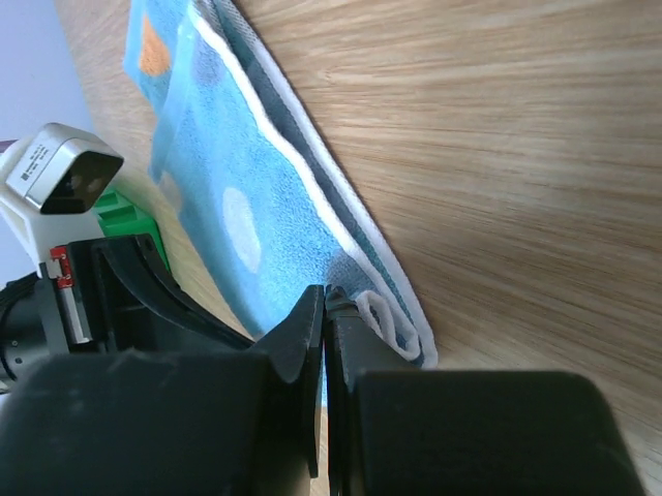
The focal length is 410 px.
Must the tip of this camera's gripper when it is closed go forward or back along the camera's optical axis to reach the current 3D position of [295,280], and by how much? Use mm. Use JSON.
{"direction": "forward", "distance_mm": 27}

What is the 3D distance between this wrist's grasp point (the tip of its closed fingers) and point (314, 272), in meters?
0.017

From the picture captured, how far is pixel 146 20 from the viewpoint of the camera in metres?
0.225

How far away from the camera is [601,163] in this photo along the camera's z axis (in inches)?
3.16

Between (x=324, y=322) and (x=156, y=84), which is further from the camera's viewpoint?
(x=156, y=84)

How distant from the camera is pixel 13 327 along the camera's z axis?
0.209m

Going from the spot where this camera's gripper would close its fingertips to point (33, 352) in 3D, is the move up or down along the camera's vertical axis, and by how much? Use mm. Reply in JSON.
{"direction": "down", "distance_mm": 37}

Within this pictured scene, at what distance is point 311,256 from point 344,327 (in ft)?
0.213

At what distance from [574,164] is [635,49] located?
0.074ft

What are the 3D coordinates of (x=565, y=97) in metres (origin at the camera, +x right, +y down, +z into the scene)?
(0.047, -0.031, 0.082)

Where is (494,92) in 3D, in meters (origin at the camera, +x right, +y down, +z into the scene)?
(0.038, -0.036, 0.093)

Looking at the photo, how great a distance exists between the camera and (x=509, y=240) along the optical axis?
10.2cm

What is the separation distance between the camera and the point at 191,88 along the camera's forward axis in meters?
0.193

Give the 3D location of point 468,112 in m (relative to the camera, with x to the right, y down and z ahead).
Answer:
(0.034, -0.034, 0.101)

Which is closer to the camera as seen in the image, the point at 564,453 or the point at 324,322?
the point at 564,453

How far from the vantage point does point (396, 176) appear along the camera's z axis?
128 millimetres

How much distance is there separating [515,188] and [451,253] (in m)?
0.029

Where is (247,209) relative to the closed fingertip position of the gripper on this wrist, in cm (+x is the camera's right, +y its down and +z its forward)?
(-3.7, -3.6, 4.1)

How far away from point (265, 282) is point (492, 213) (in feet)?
0.409

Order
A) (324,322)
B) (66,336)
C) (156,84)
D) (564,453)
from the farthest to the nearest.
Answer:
(156,84), (66,336), (324,322), (564,453)

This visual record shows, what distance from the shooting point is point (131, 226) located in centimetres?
44.3

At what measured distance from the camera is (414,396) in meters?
0.032

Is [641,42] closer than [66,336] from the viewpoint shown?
Yes

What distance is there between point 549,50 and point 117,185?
2.139 ft

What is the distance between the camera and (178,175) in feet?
0.785

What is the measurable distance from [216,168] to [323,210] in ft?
0.262

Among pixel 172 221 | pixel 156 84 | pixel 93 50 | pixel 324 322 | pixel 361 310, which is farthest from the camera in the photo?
pixel 93 50
